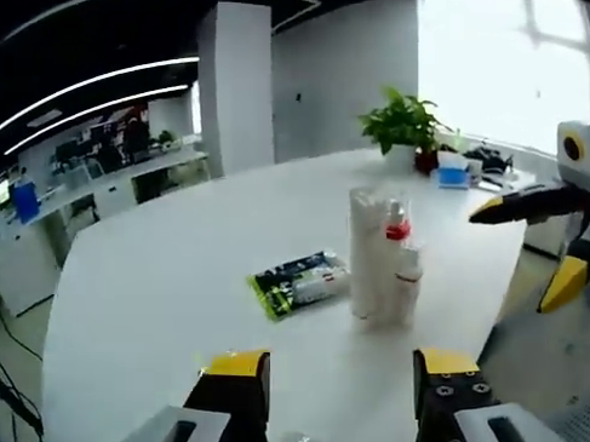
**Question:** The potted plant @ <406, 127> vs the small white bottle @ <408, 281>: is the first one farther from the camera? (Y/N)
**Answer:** Y

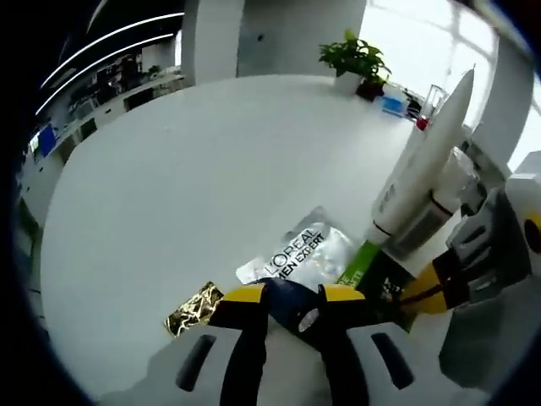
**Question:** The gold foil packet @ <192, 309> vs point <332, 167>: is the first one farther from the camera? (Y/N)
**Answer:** N

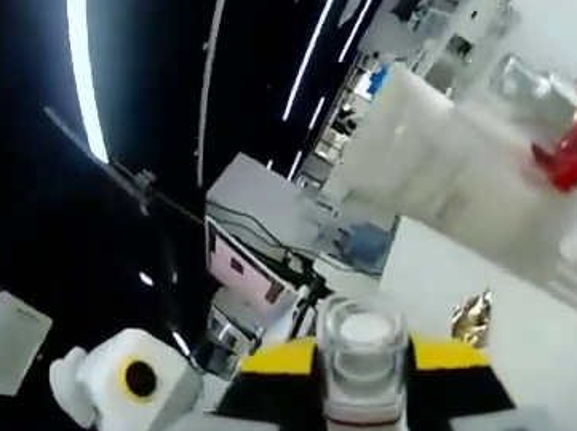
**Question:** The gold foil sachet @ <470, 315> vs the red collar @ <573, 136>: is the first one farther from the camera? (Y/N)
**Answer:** Y

